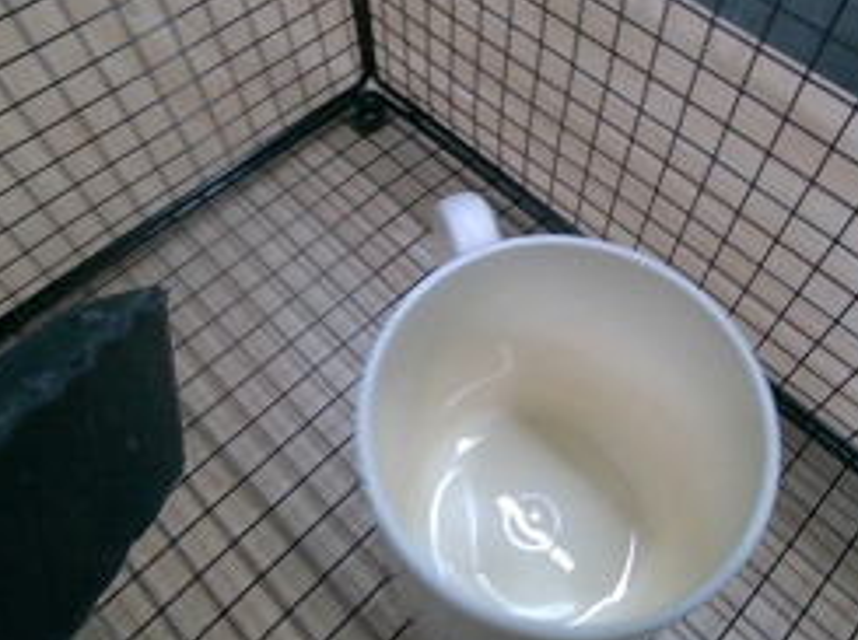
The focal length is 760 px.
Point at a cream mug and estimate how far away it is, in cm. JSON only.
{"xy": [572, 431], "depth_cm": 23.5}
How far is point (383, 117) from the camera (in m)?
0.315
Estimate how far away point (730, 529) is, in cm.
14.8
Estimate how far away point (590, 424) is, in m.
0.231
